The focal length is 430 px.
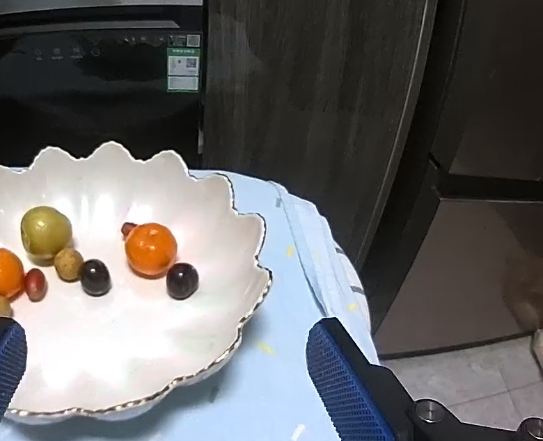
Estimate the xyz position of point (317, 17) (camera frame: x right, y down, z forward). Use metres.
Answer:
(0.074, -0.269, 0.535)

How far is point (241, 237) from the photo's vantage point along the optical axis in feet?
1.117

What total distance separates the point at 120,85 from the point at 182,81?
0.086 metres

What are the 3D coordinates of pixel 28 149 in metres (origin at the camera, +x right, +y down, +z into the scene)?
(-0.367, -0.109, 0.578)

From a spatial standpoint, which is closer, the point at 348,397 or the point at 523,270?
the point at 348,397

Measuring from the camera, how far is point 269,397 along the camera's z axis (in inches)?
11.24

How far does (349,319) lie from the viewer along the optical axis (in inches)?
13.91

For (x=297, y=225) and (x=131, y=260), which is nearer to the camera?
(x=131, y=260)

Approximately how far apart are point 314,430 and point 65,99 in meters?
0.525

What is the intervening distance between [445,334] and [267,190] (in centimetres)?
63.2

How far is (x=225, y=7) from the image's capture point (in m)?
0.507

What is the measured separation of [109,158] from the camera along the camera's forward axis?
15.47 inches

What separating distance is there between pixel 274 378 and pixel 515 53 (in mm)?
515

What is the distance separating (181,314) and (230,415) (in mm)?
92

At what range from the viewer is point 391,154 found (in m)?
0.698

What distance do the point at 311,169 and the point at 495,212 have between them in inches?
12.68

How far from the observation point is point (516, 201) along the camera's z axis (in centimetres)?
64.3

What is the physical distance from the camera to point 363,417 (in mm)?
86

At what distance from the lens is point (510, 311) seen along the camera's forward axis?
2.871 ft

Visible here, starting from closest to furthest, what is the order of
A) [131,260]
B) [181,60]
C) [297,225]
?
[131,260] → [297,225] → [181,60]

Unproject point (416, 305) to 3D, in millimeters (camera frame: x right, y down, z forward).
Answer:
(280, 159, 776)

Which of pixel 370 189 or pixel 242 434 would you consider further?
pixel 370 189

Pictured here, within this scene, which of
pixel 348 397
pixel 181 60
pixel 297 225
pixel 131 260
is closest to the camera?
pixel 348 397
